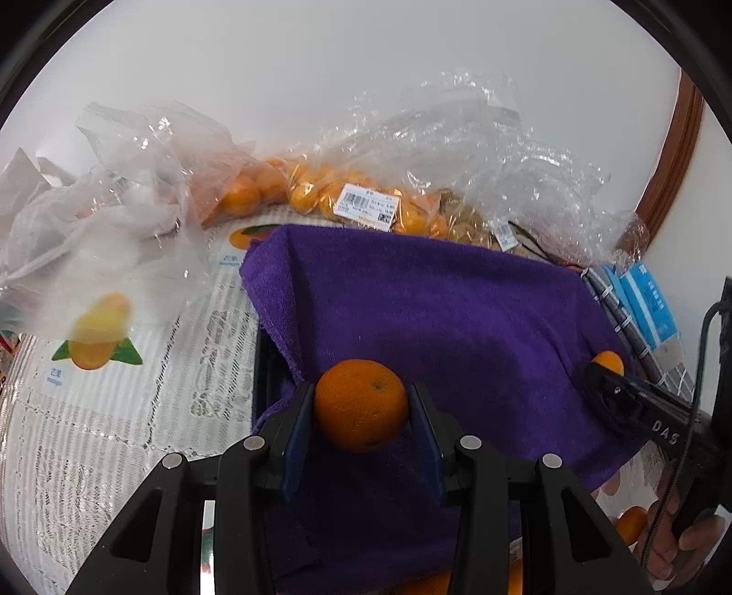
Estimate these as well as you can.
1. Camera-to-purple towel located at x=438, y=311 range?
21.0 cm.
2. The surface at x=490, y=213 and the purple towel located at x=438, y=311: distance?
15.9 cm.
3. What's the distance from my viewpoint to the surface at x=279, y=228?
18.0 cm.
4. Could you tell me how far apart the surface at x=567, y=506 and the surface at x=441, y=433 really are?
4.7 cm.
